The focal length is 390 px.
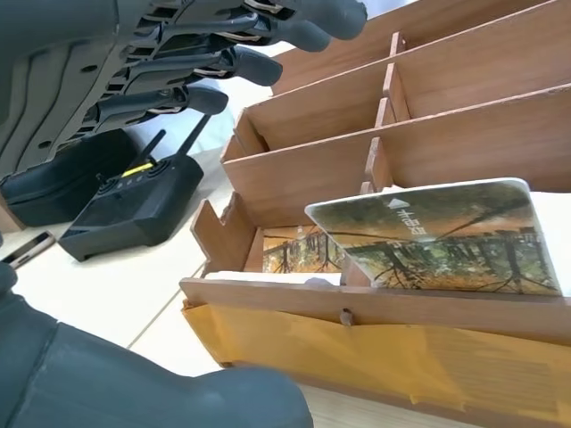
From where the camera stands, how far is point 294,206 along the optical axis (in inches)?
9.06

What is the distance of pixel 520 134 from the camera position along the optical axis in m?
0.168

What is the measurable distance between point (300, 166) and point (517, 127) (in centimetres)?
10.2

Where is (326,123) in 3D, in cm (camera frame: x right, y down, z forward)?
(2.5, -5.6, 23.9)

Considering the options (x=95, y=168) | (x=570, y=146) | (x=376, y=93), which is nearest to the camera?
(x=570, y=146)

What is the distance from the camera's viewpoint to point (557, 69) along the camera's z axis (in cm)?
18.4

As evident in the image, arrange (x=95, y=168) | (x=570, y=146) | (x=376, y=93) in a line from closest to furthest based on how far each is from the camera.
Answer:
(x=570, y=146) → (x=376, y=93) → (x=95, y=168)

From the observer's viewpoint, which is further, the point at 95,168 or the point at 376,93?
the point at 95,168

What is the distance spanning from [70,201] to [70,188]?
0.075 ft

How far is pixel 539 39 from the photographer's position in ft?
0.587

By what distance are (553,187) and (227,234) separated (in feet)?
0.547

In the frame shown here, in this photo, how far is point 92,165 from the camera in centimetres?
70.9

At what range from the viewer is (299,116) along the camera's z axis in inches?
9.57

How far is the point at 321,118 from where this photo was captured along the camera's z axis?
239mm

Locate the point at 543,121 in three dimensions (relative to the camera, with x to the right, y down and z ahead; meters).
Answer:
(0.105, -0.038, 0.161)

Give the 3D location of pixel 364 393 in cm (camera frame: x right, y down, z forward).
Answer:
(3.7, 8.6, 18.4)

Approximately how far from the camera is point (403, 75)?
0.208 metres

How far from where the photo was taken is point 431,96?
0.687 feet

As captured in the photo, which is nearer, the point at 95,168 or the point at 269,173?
the point at 269,173

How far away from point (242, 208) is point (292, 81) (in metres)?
0.094

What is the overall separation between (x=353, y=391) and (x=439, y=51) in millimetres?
173

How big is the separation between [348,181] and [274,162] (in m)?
0.042
